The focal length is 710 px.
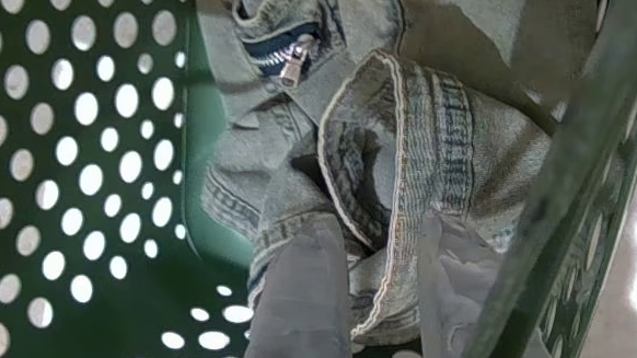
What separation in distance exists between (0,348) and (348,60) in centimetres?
21.6

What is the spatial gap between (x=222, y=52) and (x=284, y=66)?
0.205 ft

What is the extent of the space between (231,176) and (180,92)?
5.9cm

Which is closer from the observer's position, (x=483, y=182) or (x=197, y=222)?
(x=483, y=182)

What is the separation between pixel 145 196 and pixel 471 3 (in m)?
0.206

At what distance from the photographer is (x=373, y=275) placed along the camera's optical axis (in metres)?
0.314

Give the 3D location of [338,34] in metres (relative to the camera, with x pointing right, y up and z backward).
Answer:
(0.009, 0.068, -0.350)

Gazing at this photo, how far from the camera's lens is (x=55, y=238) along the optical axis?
354 mm

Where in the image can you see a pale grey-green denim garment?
(408,77)

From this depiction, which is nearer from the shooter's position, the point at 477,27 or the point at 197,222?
the point at 477,27

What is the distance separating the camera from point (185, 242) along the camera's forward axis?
43.1cm

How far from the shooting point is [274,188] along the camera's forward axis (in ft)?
1.208

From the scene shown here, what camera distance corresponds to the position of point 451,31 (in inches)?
12.59

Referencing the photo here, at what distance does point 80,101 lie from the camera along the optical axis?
0.350 meters

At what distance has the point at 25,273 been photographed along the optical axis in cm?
34.1

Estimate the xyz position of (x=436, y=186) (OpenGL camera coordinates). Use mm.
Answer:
(46, -3, -282)

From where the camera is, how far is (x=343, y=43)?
0.351m
